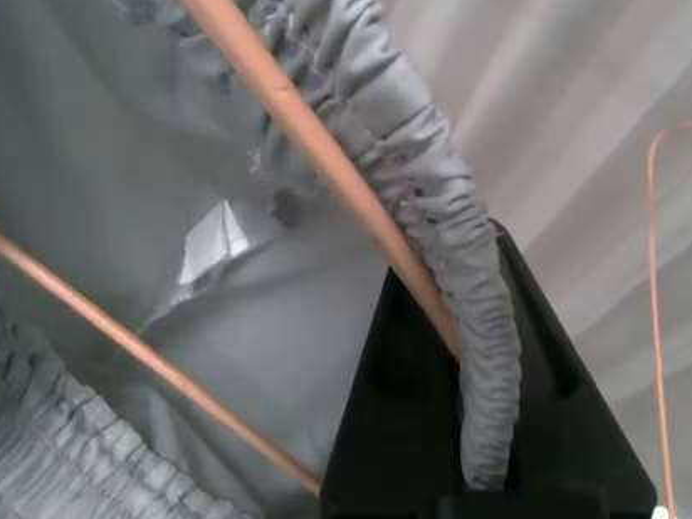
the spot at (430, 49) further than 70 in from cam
Nope.
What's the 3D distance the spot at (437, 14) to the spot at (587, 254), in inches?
Around 21.8 in.
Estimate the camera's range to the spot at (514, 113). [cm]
Roughly 101.5 cm.
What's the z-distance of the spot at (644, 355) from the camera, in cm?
Around 104.0 cm.
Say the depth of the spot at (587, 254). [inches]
Close to 40.9 in.
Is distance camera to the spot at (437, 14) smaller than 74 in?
Yep.
